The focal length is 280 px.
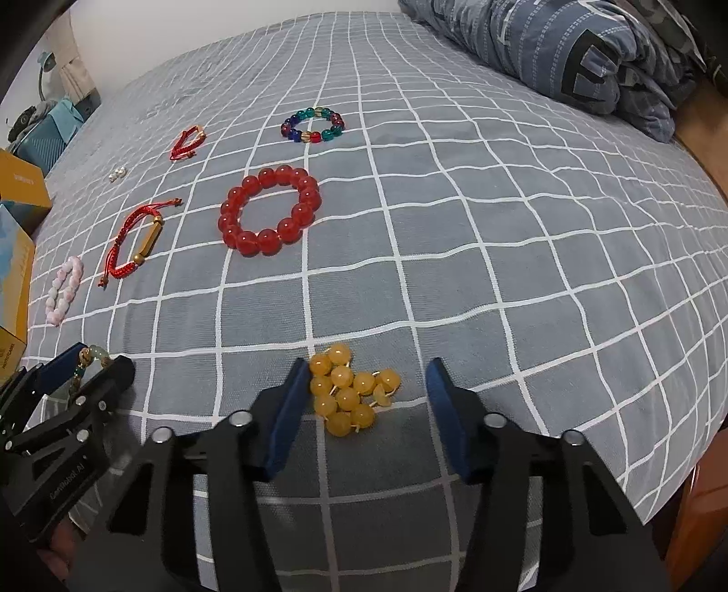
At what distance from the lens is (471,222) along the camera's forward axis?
15.3 centimetres

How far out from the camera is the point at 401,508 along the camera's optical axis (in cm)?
8.4

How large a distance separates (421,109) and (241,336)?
0.830 ft

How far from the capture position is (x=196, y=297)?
13.7 centimetres

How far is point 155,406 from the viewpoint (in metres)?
0.10

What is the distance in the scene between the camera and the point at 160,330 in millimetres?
126

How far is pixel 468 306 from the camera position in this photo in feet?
0.42

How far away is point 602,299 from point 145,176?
0.41 metres

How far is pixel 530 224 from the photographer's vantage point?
0.15 meters

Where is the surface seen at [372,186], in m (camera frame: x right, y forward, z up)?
(0.000, 0.173, 0.071)

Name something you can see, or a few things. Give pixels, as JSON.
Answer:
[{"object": "bunched yellow bead bracelet", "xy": [348, 396]}]

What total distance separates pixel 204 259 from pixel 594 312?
0.763ft

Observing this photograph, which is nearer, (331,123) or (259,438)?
(259,438)

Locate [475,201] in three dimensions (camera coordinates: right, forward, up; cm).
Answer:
(6.6, 16.1, 6.0)

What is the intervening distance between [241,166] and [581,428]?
0.28 meters

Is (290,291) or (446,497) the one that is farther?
(290,291)

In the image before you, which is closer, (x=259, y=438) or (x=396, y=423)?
(x=259, y=438)

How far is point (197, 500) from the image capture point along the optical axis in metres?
0.08
